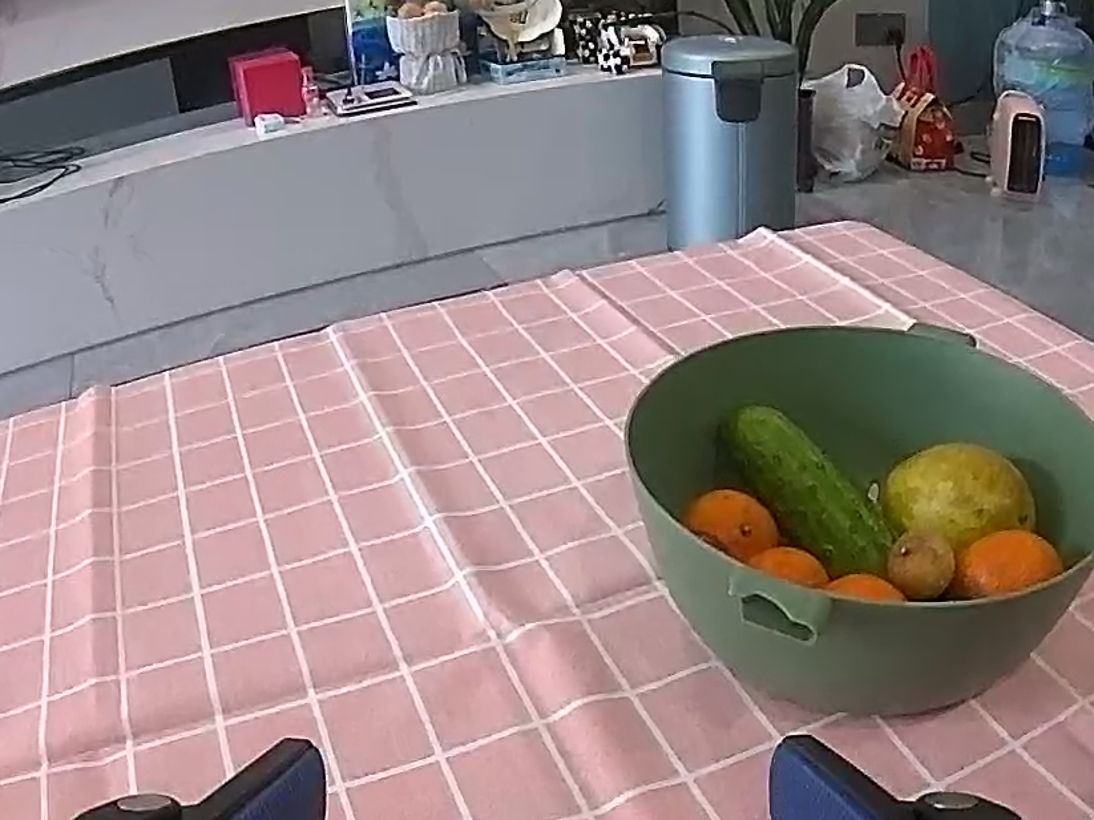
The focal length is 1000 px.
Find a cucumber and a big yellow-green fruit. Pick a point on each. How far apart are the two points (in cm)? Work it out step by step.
Cucumber: at (795, 480), depth ≈ 39.7 cm
Big yellow-green fruit: at (965, 492), depth ≈ 36.5 cm
Gap in the image plane ≈ 6.3 cm
Depth gap = 39.7 - 36.5 = 3.2 cm
Straight-line distance = sqrt(gap in the image plane^2 + depth gap^2) = sqrt(6.3^2 + 3.2^2) = 7.1 cm
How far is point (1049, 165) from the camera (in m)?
2.139
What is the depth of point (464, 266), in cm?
181.6
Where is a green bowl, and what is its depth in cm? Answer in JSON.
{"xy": [876, 396], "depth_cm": 44.0}
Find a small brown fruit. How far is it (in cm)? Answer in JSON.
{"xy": [921, 564], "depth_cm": 33.7}
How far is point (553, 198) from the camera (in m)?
1.875
